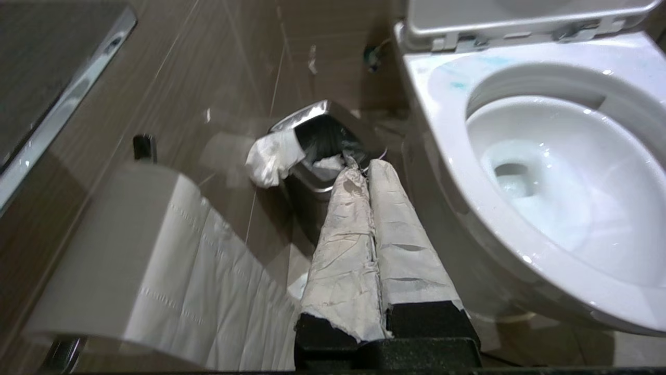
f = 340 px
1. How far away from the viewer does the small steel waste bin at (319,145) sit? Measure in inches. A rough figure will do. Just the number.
31
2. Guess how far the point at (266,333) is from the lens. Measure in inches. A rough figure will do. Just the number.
14
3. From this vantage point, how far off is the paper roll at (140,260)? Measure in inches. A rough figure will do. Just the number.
7
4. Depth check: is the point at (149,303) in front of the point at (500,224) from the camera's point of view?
Yes
